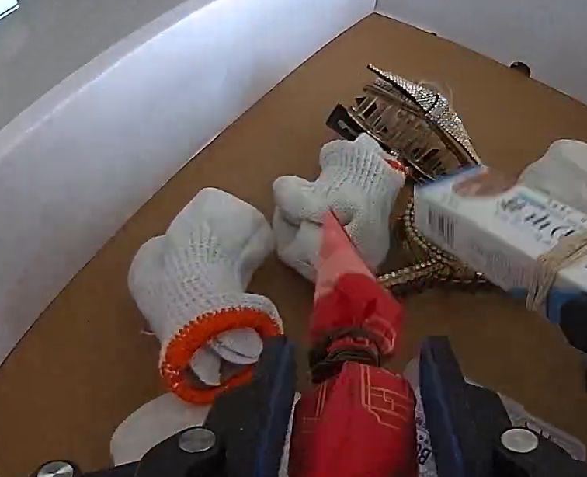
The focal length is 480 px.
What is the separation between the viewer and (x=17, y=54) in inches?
57.66

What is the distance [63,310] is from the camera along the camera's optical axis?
0.750ft

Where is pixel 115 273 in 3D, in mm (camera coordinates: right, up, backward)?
(-95, -19, -241)

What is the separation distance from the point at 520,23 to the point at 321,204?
25.7 centimetres

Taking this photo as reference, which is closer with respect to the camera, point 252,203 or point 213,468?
point 213,468

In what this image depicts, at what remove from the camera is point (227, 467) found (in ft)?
0.255

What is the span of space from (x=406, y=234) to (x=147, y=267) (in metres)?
0.134

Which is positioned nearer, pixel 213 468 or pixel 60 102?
pixel 213 468

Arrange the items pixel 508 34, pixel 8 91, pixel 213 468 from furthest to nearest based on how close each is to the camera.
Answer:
pixel 8 91 > pixel 508 34 > pixel 213 468

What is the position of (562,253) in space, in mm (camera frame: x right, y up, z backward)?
(82, -5, -130)

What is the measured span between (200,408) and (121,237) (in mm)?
120

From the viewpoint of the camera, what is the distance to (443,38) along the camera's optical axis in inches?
14.91

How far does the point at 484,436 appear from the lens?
8.0 centimetres

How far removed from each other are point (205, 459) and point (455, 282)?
7.55 inches

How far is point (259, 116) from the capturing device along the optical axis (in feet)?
1.016

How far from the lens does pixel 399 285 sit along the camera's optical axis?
0.767 ft

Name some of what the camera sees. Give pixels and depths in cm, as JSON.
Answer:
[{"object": "rhinestone hair clip", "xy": [426, 109], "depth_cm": 25.0}, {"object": "white cardboard box", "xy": [92, 154], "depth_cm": 20.9}, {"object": "red foil packet", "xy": [355, 457], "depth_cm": 9.3}]

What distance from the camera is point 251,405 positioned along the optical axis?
0.092 m
